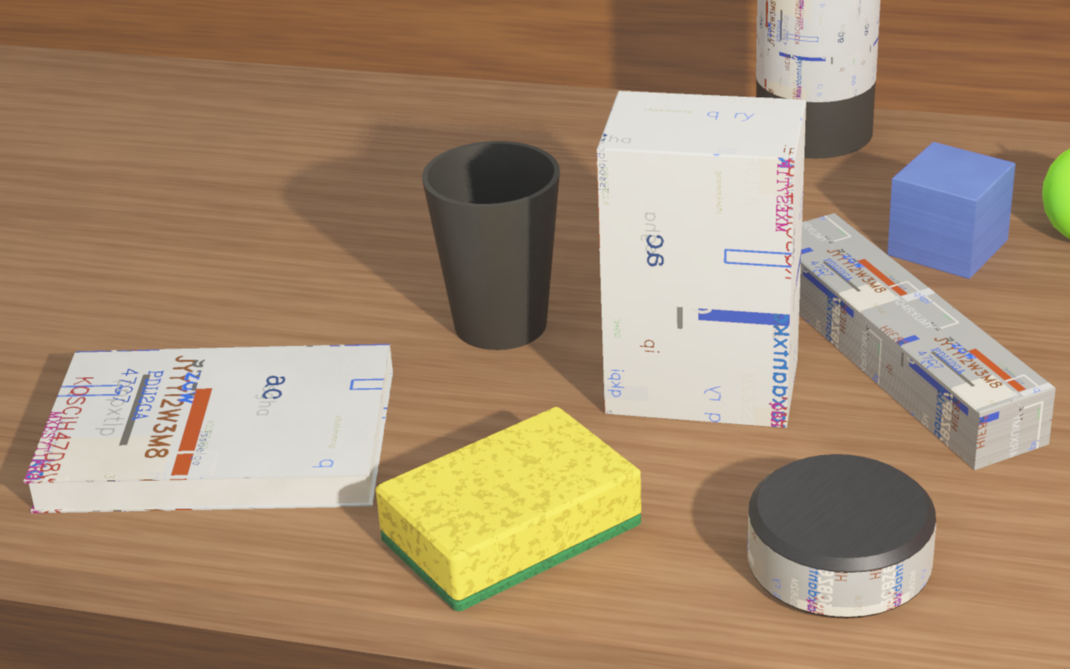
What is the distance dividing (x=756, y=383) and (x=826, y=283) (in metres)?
0.093

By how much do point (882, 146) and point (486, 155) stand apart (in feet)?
1.006

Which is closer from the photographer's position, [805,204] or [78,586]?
[78,586]

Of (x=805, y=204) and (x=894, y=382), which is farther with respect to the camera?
(x=805, y=204)

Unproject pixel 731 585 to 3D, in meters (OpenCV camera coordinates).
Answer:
(0.091, 0.116, 0.909)

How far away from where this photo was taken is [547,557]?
3.016 feet

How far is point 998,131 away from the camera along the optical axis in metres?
1.272

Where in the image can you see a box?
(920, 347)

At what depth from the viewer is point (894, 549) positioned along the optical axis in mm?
871

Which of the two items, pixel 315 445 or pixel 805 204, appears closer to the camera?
pixel 315 445

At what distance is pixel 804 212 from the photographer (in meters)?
1.195

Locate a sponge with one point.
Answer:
(508,508)

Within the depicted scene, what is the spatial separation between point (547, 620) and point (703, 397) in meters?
0.171

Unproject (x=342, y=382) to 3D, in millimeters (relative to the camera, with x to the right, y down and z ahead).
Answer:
(-101, 25, 1029)

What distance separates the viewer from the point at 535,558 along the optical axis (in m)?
0.915

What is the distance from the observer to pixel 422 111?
52.52 inches

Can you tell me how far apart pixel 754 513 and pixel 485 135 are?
472 millimetres

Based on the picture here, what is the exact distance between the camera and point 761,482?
3.013 feet

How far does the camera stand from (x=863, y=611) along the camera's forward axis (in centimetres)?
87.9
